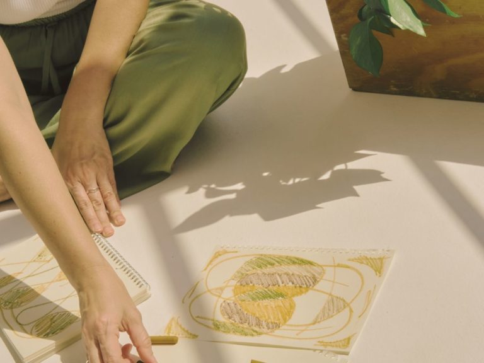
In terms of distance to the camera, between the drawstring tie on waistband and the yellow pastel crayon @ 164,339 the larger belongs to the drawstring tie on waistband.
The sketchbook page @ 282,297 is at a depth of 5.6 ft.
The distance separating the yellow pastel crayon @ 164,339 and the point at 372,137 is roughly 1.9 ft.
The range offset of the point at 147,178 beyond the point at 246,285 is 1.1 ft.
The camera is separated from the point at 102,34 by 6.7 ft.
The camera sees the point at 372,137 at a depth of 6.7 ft.
